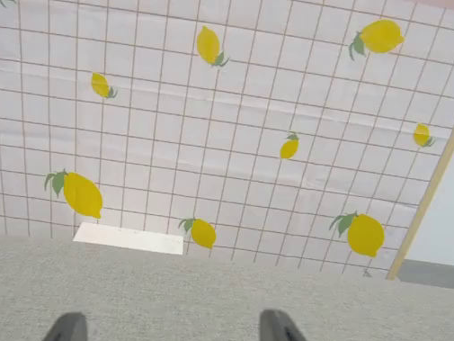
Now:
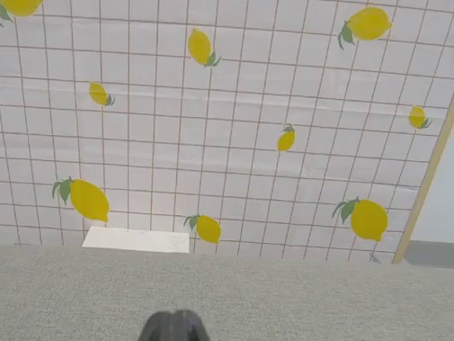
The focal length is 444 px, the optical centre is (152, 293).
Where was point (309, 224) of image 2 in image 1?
[306, 235]
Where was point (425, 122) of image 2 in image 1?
[429, 141]
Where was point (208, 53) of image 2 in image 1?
[216, 53]
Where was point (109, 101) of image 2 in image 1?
[110, 93]
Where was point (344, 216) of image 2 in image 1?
[341, 229]
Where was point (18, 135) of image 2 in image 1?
[13, 122]
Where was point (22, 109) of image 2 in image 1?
[20, 95]
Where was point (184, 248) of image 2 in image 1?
[178, 251]
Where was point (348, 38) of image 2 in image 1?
[359, 49]
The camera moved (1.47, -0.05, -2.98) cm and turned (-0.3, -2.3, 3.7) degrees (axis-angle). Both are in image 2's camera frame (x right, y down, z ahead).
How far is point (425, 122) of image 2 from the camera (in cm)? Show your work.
Match in image 1: (429, 141)
Lens distortion: too large to triangulate
Depth by eye ≈ 81.9 cm
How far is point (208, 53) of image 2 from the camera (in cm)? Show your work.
Match in image 1: (216, 53)
Lens distortion: small
Without the rotation = (216, 53) rotated by (0.3, 2.3, -3.7) degrees = (219, 44)
Shift in x = 219 − 208 = 11 px
Pixels from centre = 219 − 152 = 67 px
Depth = (focal length × move right − pixels from centre × move ahead) / shift = (444 × 1.47 − 67 × (-2.98)) / 11 = (652.68 − (-199.66)) / 11 = 852.34 / 11 = 77.5 cm
